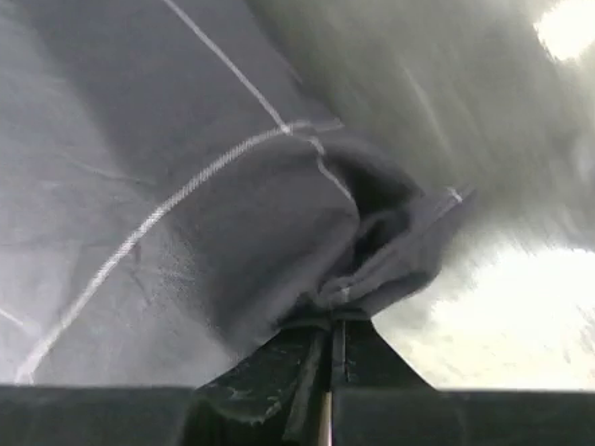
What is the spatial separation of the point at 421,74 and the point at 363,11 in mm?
26

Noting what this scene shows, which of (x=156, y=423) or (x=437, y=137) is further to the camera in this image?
(x=437, y=137)

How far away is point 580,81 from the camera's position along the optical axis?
11.9 centimetres

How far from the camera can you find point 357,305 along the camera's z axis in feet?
0.41

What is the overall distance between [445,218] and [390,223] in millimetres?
17

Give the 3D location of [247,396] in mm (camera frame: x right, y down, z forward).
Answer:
(-7, 24, 74)

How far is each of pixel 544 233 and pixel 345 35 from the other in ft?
0.28

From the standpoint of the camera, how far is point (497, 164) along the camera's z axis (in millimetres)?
143

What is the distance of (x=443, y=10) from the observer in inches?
5.41

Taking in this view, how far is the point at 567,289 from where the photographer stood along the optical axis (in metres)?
0.14

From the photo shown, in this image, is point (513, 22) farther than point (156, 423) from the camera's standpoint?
Yes

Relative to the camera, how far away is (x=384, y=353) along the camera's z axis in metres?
0.09

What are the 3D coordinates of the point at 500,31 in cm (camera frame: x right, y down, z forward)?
(5.1, -4.8, 12.8)

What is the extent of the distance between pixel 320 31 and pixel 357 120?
3.1 cm

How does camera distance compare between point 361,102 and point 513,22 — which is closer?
point 513,22

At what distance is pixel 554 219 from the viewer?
138 mm

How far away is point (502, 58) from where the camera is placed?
131mm
